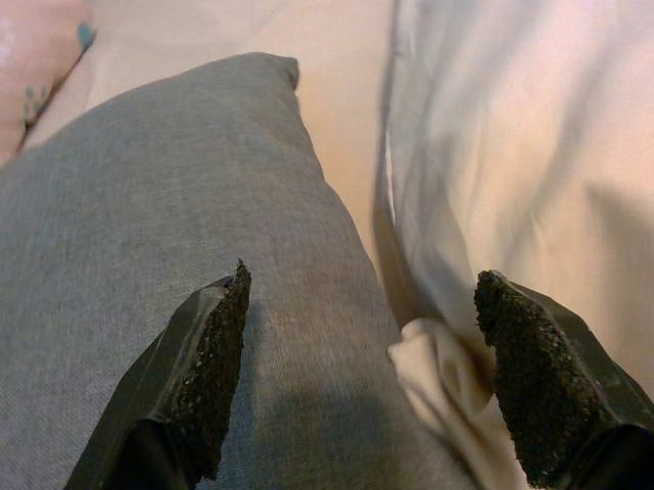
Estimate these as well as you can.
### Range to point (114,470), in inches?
2.4 inches from the camera.

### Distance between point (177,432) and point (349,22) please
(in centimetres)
47.2 centimetres

